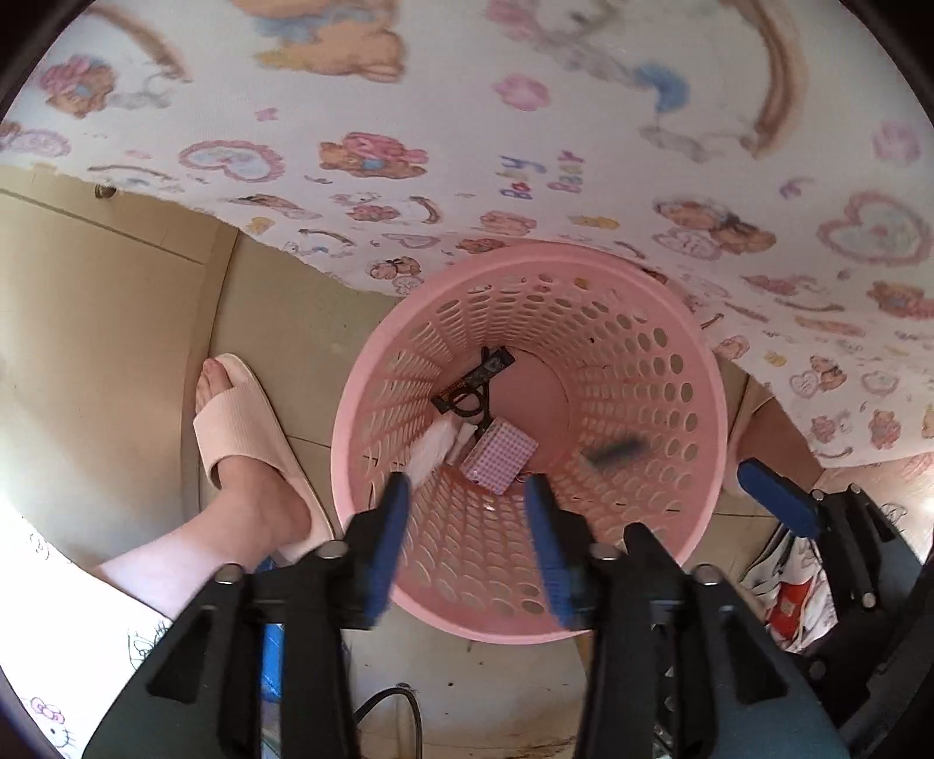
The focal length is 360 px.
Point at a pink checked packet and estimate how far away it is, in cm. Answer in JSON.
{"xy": [501, 456], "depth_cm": 36.7}
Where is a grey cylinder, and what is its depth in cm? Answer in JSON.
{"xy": [613, 449], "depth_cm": 30.9}
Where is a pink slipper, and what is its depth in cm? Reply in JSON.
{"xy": [245, 432], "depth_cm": 32.6}
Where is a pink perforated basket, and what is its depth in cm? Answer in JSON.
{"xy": [718, 408], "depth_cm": 18.3}
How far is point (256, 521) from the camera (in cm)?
28.1
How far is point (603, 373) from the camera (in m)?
0.301
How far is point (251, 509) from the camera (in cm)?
28.2
